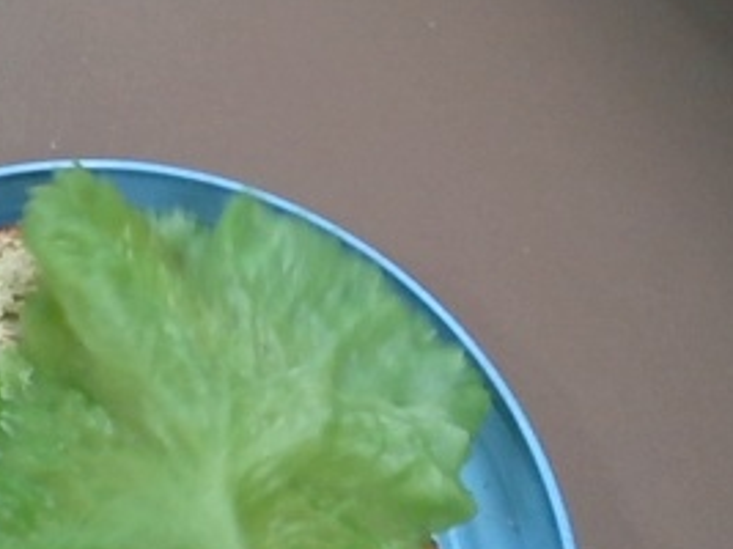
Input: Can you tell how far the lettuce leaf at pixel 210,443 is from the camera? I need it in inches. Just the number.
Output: 8.0
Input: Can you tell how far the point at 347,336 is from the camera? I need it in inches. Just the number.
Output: 9.5
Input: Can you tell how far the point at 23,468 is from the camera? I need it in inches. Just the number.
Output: 7.7
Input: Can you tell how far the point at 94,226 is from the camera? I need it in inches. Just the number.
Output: 8.8
